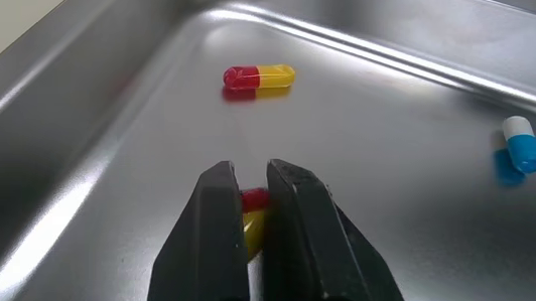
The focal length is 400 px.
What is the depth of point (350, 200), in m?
0.105
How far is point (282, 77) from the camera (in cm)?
12.5
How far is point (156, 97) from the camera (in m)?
0.124
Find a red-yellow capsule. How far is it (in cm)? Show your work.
Position in the image: (277, 74)
Endpoints: (223, 78), (294, 75)
Size in the image = sqrt((294 - 223)^2 + (78 - 75)^2) = 71 px
Actual size ≈ 2.3 cm
Depth = focal length * actual size / size in the image = 400 * 2.3 / 71 = 13.0 cm
